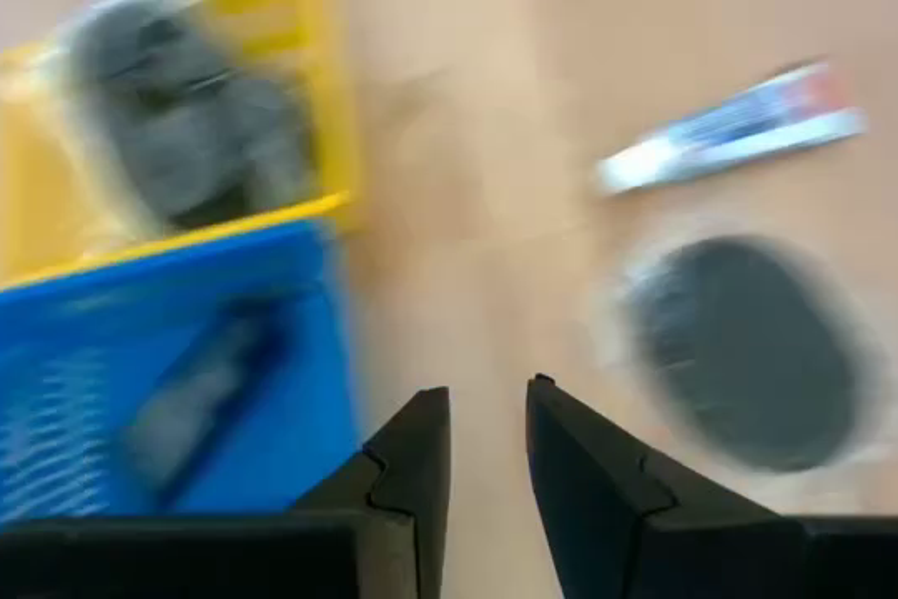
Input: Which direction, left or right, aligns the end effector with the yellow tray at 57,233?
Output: left
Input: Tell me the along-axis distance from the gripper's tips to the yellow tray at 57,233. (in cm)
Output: 13.7 cm
